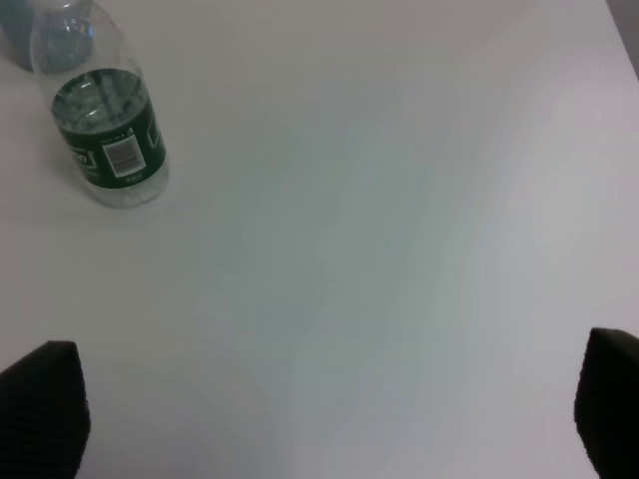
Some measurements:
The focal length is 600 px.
Q: please estimate depth for pixel (584, 42)
A: 20.2 inches.
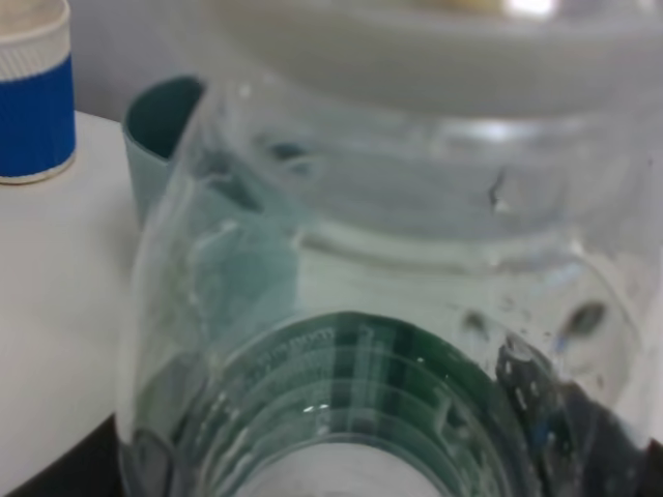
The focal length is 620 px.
Q: please estimate depth for pixel (656, 405)
A: 10.6 inches.
